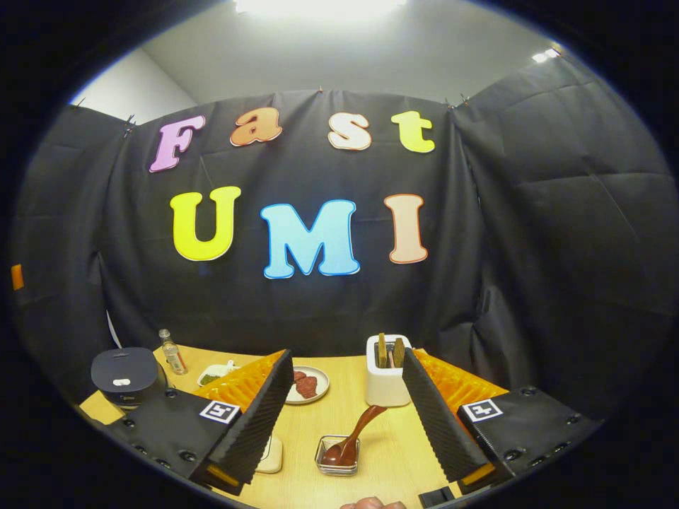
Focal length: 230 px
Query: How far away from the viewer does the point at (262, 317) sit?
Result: 32.6 inches
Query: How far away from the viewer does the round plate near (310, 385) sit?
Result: 22.7 inches
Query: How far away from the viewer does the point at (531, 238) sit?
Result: 24.2 inches
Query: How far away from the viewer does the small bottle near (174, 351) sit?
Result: 21.8 inches
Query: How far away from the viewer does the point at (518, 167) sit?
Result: 24.3 inches
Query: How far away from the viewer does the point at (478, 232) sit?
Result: 34.3 inches
